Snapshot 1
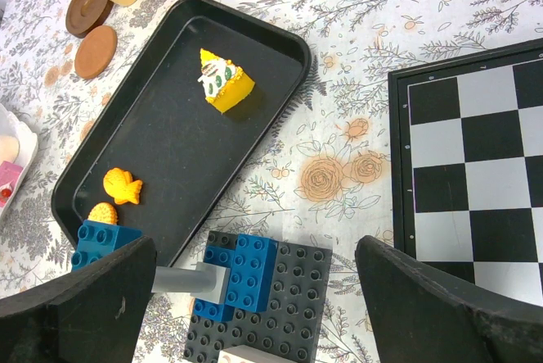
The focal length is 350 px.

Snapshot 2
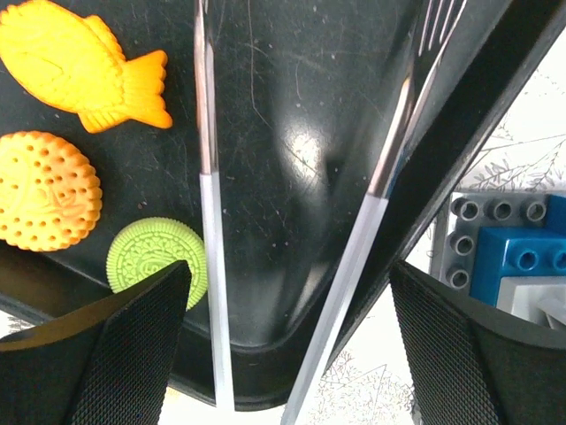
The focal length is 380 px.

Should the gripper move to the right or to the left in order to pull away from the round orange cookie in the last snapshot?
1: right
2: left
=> 1
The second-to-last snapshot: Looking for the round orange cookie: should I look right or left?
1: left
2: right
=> 1
